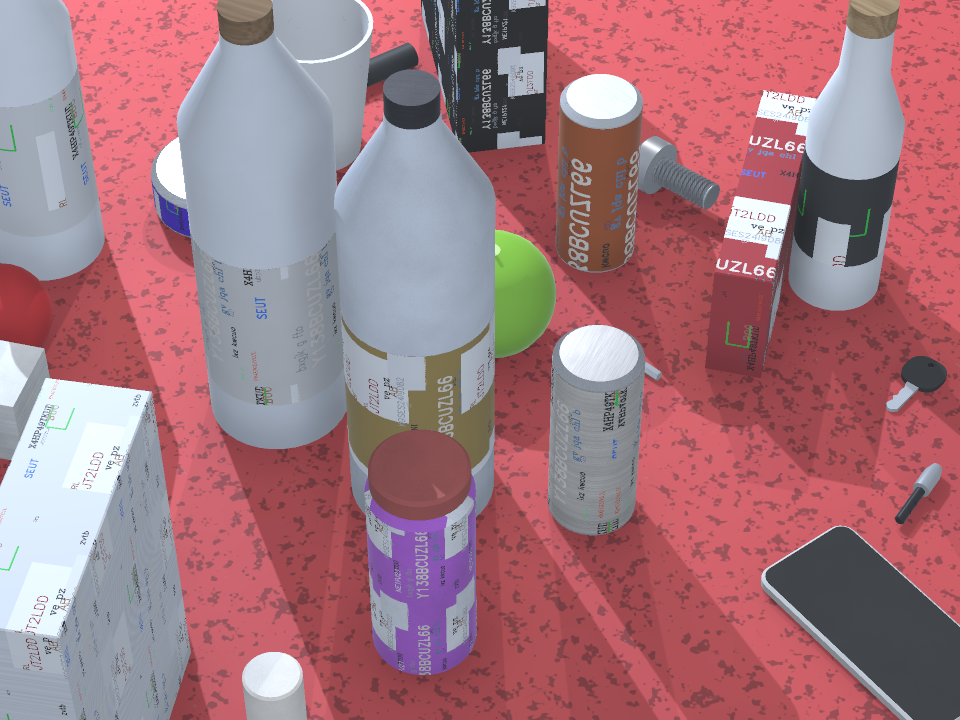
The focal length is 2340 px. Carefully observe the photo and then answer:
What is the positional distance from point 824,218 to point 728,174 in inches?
6.25

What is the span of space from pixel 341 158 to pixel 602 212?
0.698 ft

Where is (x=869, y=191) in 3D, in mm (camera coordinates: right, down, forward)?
(245, -106, 1468)

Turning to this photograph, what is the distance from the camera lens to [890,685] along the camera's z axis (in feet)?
4.336

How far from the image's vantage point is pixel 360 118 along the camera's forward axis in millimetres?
1624

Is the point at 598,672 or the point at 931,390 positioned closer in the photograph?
the point at 598,672

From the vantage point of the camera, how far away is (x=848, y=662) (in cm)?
133.4

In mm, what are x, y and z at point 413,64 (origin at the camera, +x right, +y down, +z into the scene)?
(-49, -216, 1710)

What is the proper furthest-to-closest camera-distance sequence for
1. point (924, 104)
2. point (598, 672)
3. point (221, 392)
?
point (924, 104)
point (221, 392)
point (598, 672)

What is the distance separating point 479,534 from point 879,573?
23.9cm

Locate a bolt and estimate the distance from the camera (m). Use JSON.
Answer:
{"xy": [672, 174], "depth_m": 1.598}

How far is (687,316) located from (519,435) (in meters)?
0.154

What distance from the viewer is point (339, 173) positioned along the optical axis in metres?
1.638

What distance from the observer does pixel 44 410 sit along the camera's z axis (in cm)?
118.0

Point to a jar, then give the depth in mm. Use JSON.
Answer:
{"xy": [421, 551], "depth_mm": 1251}

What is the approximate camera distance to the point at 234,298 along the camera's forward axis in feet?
4.487

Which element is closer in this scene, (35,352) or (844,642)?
(844,642)

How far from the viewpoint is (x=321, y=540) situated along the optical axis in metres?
1.407

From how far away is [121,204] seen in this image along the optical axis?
1.616 metres
